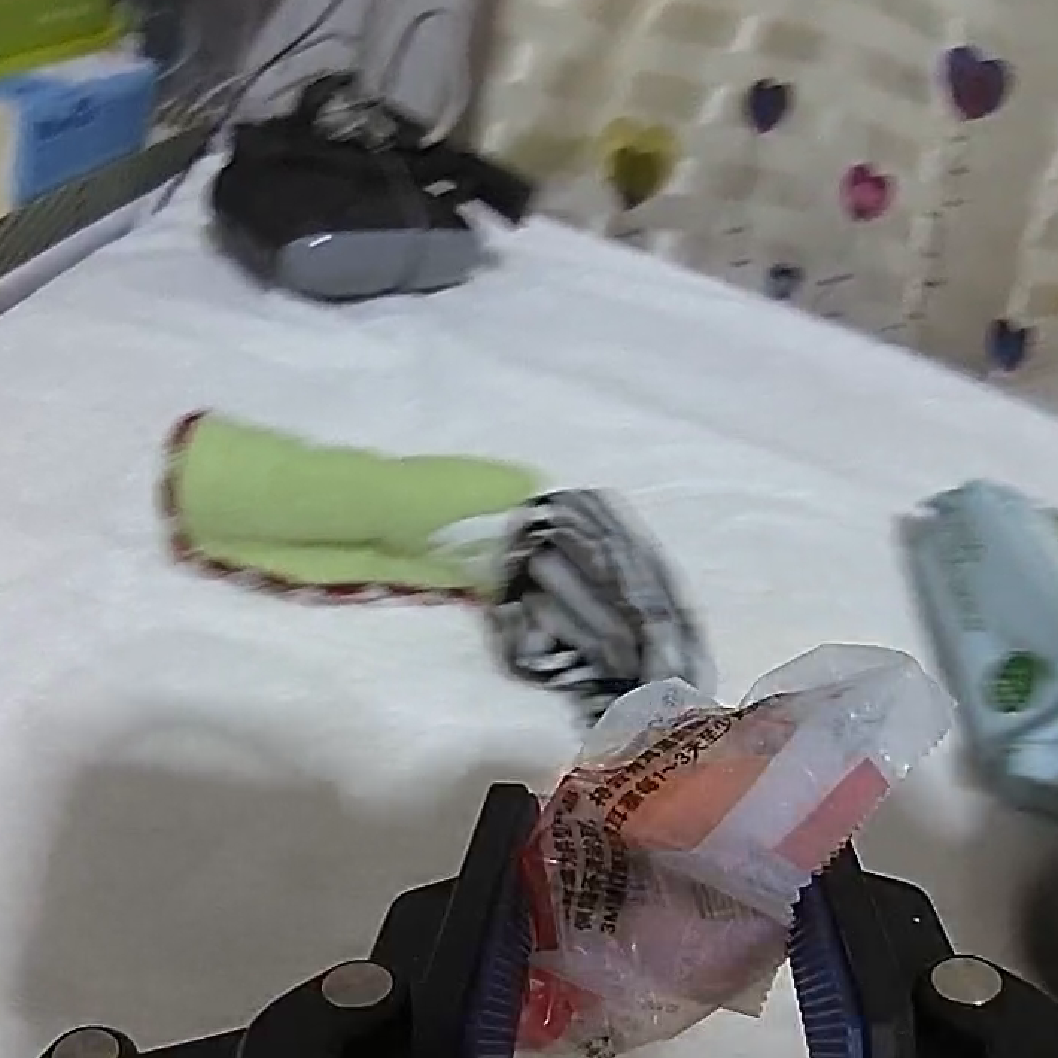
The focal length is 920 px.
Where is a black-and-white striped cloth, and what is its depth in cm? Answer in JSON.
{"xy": [589, 613], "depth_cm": 25.3}
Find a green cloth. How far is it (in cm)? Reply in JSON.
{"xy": [258, 498], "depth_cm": 24.3}
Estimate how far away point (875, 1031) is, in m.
0.07
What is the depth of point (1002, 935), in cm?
25.5
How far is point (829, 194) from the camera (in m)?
0.72
